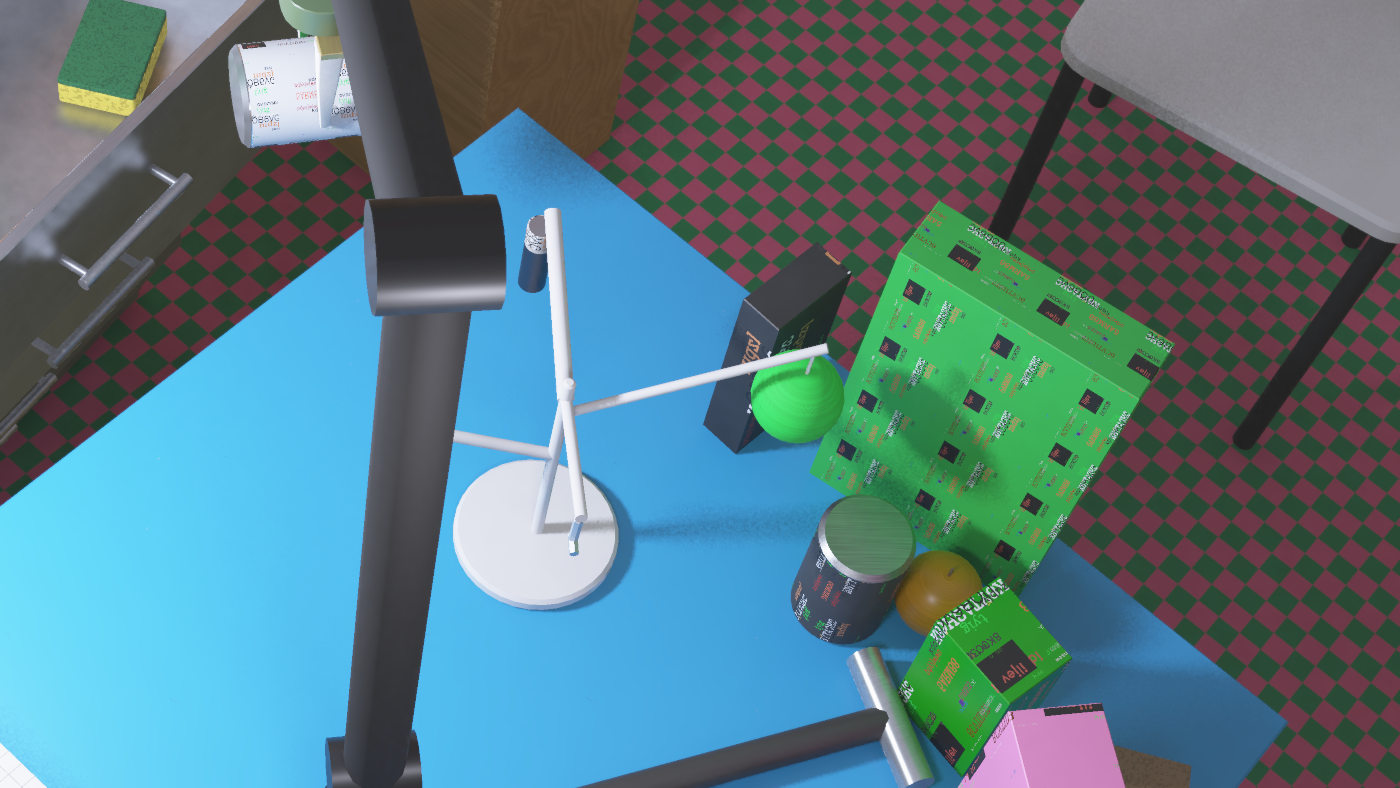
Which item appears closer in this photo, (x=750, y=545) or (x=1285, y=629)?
(x=750, y=545)

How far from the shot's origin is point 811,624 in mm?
1759

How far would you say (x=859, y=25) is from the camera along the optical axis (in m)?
3.107

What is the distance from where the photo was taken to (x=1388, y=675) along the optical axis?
270.0cm

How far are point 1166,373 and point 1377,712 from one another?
0.488 m

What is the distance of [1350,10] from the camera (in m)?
2.619

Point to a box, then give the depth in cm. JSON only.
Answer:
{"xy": [980, 672], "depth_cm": 163.3}

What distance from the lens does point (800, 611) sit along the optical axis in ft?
5.785

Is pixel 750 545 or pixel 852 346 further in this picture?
pixel 852 346

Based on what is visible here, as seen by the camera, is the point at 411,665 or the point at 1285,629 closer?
the point at 411,665

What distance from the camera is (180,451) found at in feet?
5.796

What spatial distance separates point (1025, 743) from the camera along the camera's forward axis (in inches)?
59.45

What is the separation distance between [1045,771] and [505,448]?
1.450 ft

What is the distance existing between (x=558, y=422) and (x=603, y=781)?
0.260 m

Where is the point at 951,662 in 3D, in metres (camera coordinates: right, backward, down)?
(0.180, -1.658, 0.192)

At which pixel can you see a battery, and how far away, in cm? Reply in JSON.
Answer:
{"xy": [534, 257], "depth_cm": 169.1}

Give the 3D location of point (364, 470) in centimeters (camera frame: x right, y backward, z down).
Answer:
(-25.8, -178.5, 5.9)

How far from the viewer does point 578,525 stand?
156.2 cm

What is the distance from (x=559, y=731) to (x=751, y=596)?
0.190 meters
